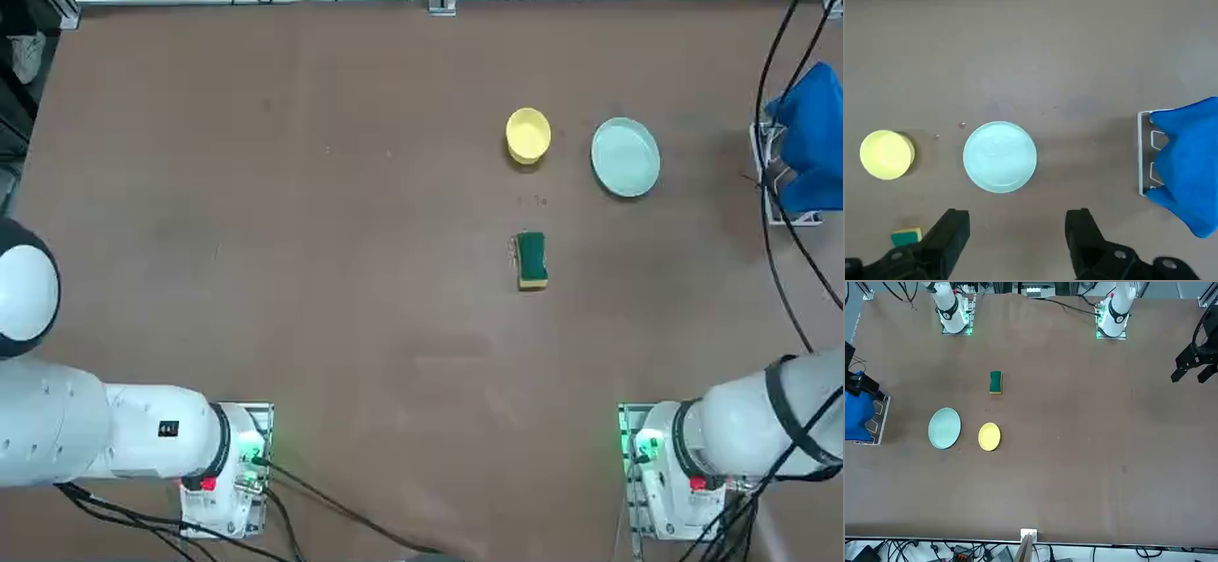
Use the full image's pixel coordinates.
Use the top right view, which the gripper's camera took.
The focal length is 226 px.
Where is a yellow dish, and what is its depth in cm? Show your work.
Position in the image: (886, 154)
Endpoints: (887, 130), (887, 180)
Size in pixels = 180 - 130 = 50 px
Physical size ≈ 12.1 cm
Distance from the camera = focal length × physical size / size in pixels = 226 × 12.1 / 50 = 54.7 cm
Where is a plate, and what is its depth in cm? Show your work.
Position in the image: (1000, 156)
Endpoints: (973, 131), (1025, 183)
Size in pixels = √((1025 - 973)² + (183 - 131)²) = 74 px
Physical size ≈ 18.5 cm
Distance from the camera = focal length × physical size / size in pixels = 226 × 18.5 / 74 = 56.5 cm
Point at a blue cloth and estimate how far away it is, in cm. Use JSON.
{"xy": [1189, 164], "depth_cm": 44.0}
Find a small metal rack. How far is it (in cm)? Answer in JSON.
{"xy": [1145, 151], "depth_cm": 59.4}
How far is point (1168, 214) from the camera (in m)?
0.628
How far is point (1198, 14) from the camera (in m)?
0.555
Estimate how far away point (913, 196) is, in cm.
59.5
